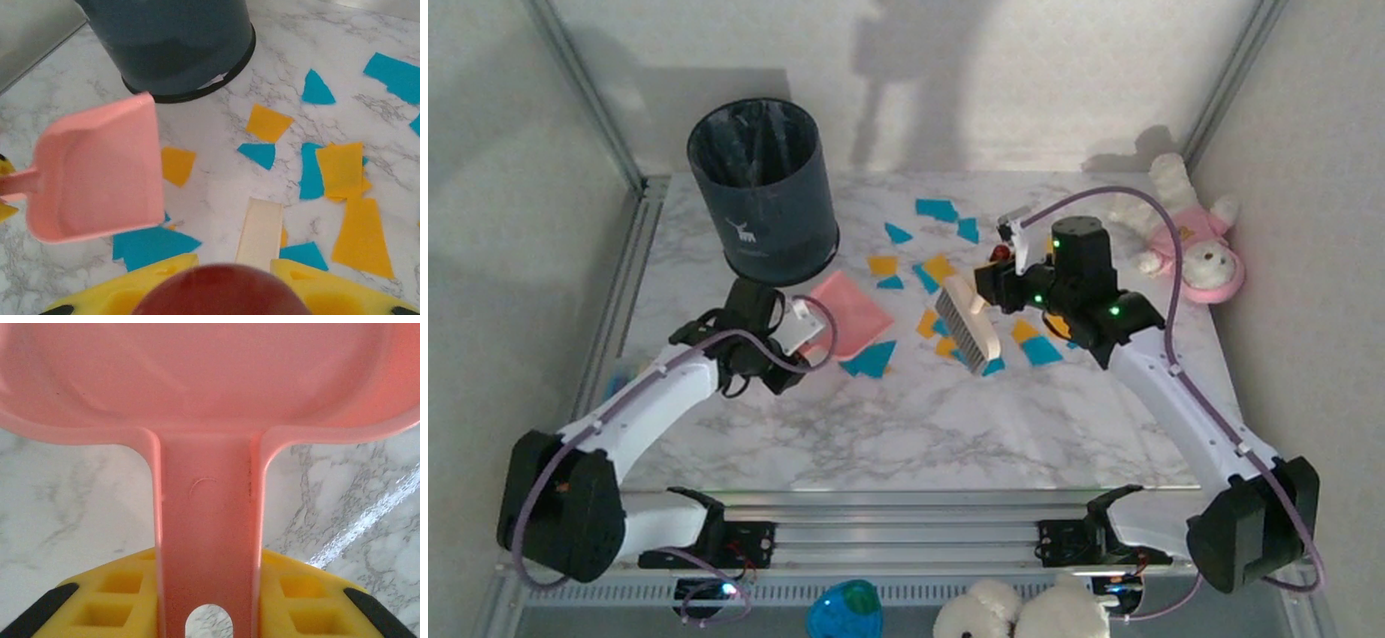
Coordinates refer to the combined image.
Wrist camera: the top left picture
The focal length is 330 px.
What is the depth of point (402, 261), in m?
0.307
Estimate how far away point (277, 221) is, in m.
0.178
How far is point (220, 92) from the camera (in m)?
0.483
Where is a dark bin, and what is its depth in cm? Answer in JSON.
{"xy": [158, 18], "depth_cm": 37.8}
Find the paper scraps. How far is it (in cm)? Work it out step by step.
Location: (363, 230)
Endpoints: (362, 269), (378, 208)
Size in the image = sqrt((378 - 362)^2 + (269 - 208)^2) = 63 px
Actual size ≈ 6.5 cm
Depth = focal length * actual size / size in the image = 330 * 6.5 / 63 = 34.0 cm
